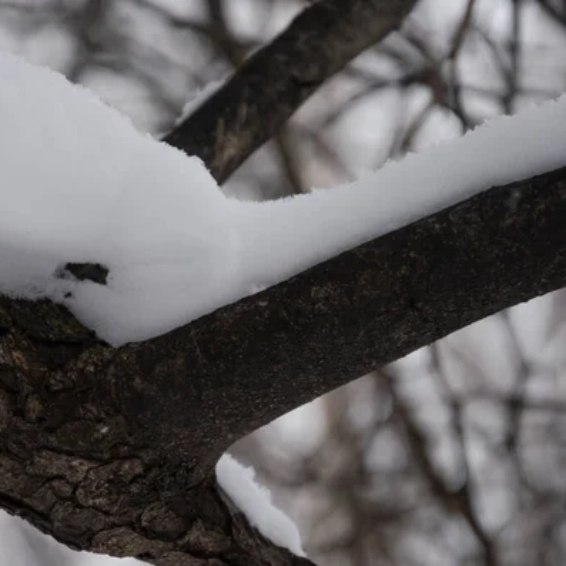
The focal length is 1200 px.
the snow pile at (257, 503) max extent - 8.5 centimetres.
